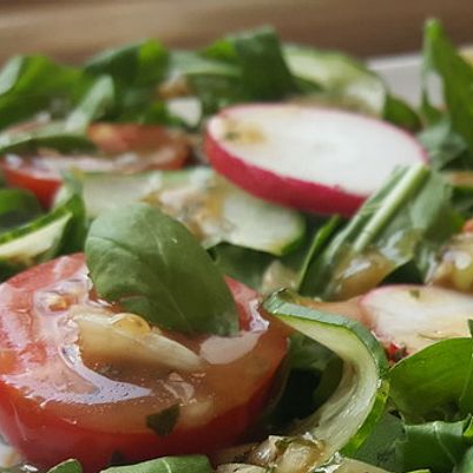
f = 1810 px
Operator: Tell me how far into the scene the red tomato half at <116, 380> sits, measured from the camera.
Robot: Approx. 21.5 cm
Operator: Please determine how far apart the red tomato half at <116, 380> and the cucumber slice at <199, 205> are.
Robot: Approx. 6.0 cm
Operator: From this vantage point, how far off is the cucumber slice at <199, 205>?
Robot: Approx. 27.0 cm
